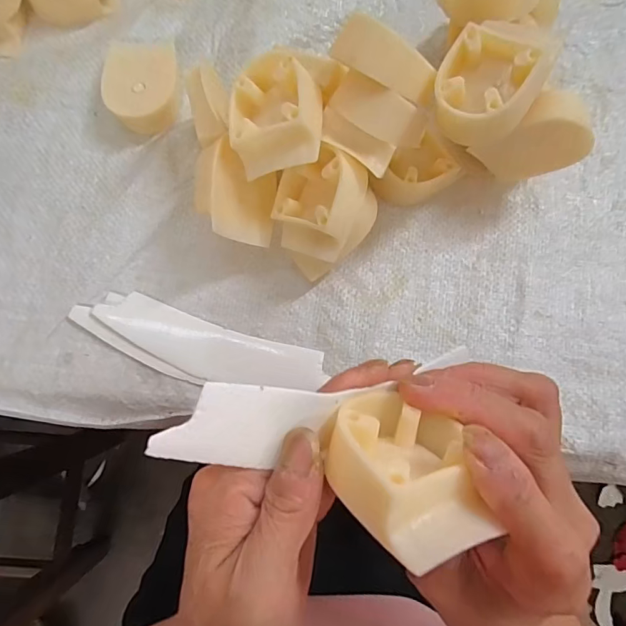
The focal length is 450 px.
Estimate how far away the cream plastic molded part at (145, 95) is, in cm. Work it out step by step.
Endpoints: (140, 43), (140, 134)
Physical size: about 6.2 cm
Size in the image = 134 - 43 = 91 px
Distance = focal length * physical size / size in the image = 450 * 6.2 / 91 = 30.7 cm
